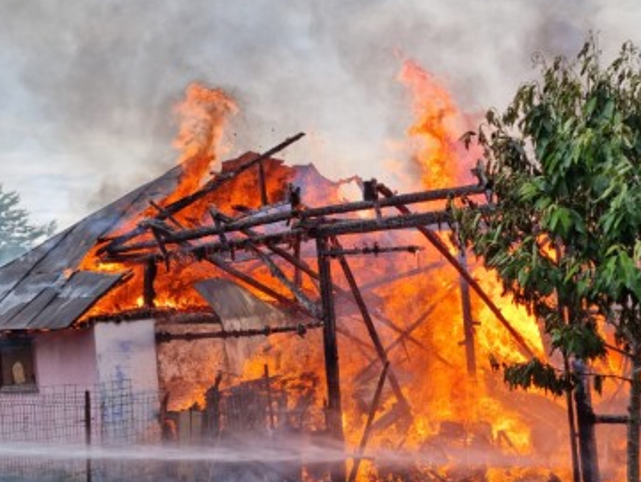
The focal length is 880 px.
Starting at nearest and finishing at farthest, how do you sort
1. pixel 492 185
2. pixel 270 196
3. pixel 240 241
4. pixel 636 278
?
1. pixel 636 278
2. pixel 492 185
3. pixel 240 241
4. pixel 270 196

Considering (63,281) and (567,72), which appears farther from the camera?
(63,281)

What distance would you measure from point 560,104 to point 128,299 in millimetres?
12358

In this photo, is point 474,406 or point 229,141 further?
point 229,141

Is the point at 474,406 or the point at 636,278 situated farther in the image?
the point at 474,406

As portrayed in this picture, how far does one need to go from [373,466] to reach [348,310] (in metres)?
5.65

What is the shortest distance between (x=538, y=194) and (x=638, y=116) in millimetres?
839

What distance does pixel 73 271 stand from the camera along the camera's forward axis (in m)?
17.5

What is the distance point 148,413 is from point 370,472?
15.8ft

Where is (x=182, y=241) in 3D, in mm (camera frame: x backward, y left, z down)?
(-13846, 2137, 17)

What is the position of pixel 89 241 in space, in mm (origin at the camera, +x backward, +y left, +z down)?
(-18819, 4832, 25)

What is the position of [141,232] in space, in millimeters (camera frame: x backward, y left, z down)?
(-15467, 3088, -134)

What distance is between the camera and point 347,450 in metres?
13.1

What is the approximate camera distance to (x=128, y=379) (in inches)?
642

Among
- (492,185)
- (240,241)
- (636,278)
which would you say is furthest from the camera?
(240,241)

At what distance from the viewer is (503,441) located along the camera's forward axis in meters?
14.3

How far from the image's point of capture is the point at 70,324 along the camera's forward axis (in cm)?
1573

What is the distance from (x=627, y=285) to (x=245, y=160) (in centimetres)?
1365

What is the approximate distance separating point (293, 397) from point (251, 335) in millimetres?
1481

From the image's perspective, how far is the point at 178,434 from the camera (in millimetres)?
14749

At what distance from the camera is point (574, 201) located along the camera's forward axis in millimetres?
5896

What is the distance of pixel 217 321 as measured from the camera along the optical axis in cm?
1724

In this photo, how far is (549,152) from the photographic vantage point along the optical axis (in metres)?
5.92
